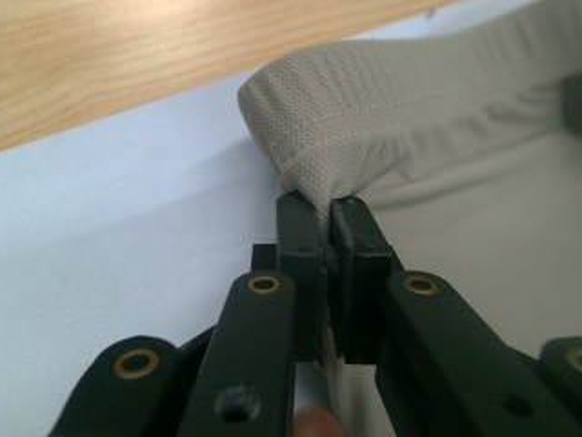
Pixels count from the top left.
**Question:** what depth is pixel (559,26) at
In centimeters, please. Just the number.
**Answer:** 14.3

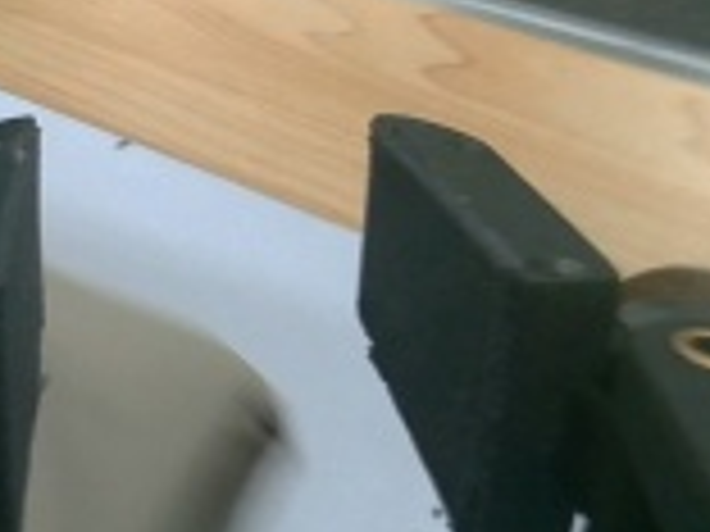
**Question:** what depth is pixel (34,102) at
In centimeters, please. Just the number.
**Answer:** 30.7

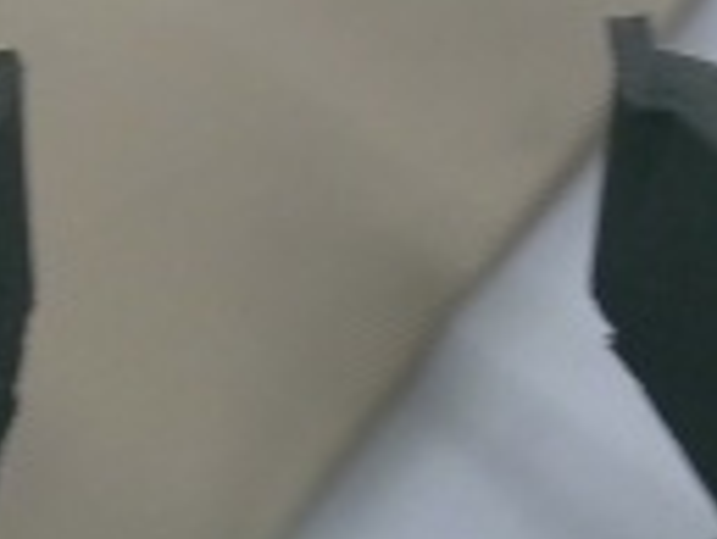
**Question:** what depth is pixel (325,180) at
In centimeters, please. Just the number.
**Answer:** 15.7

